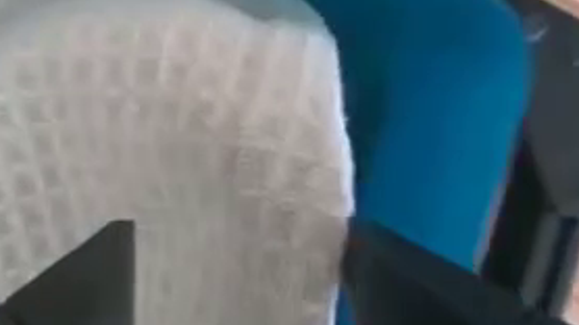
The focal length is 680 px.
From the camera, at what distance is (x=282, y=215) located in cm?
11.2

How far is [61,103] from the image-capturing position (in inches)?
4.91

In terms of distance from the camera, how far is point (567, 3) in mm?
258

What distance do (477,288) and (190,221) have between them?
2.11 inches

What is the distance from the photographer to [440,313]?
0.258 feet

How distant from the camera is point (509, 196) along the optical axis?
9.19 inches

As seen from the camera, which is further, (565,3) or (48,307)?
(565,3)

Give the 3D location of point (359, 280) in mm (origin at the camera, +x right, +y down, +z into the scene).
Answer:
(9, 17, 101)

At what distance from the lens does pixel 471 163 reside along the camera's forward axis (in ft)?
0.583

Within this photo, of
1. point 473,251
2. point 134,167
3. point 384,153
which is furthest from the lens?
point 384,153

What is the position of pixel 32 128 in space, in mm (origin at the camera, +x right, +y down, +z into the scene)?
(-50, -7, 126)

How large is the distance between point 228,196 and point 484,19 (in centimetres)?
8.8

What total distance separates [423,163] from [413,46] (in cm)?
3.3

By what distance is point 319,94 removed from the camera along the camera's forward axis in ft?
0.376

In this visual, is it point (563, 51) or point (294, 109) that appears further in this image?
point (563, 51)

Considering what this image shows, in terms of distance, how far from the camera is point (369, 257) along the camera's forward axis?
0.318ft

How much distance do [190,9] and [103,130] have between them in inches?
1.11

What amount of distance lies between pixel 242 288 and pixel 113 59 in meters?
0.047

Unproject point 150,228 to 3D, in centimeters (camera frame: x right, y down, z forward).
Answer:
(-2.6, 1.2, 12.6)

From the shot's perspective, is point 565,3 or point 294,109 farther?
point 565,3

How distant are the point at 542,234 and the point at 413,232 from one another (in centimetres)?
7.1

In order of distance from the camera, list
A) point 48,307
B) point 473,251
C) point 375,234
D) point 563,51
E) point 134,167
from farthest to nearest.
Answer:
1. point 563,51
2. point 473,251
3. point 134,167
4. point 375,234
5. point 48,307

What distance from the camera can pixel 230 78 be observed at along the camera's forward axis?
0.379 feet
